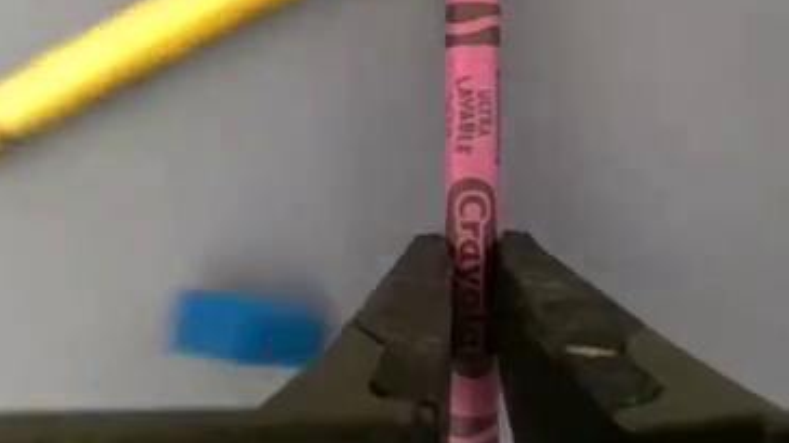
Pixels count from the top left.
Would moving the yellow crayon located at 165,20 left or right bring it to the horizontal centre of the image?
right
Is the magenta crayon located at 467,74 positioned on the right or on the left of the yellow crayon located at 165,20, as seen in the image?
right
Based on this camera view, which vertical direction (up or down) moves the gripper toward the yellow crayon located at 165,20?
up
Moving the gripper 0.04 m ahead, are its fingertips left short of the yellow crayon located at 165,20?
no
